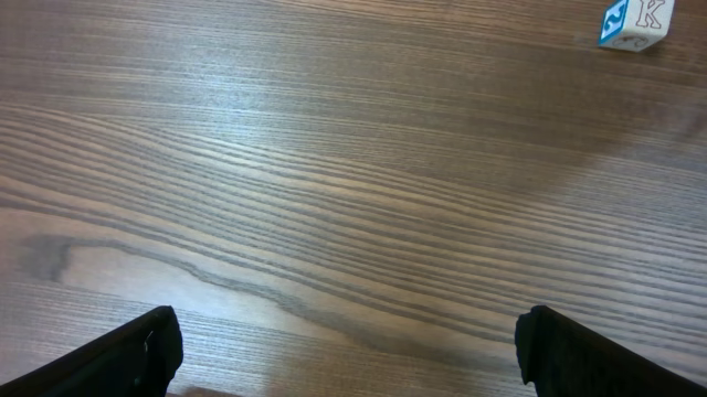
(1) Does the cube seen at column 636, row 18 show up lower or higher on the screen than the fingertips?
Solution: Higher
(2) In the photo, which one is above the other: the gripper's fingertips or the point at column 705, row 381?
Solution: The gripper's fingertips
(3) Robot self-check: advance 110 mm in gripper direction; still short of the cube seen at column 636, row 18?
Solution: Yes
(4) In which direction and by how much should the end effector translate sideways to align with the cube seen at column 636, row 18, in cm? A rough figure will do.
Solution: 20 cm to the right
